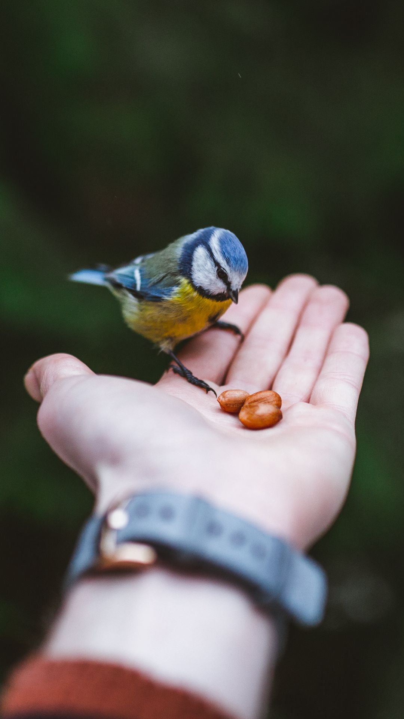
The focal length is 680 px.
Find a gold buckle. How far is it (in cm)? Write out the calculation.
Location: (124, 549)
Endpoints: (108, 512), (132, 570)
Size in the image = √((132 - 108)² + (570 - 512)²) = 63 px
True size ≈ 1.7 cm
Distance = focal length · true size / size in the image = 680 · 1.7 / 63 = 18.3 cm
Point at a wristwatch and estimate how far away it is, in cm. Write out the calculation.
Location: (201, 551)
Endpoints: (87, 522), (324, 583)
Size in the image = √((324 - 87)² + (583 - 522)²) = 245 px
True size ≈ 6.6 cm
Distance = focal length · true size / size in the image = 680 · 6.6 / 245 = 18.3 cm
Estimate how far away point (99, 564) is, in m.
0.183
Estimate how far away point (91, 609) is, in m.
0.181
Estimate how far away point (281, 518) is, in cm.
19.8
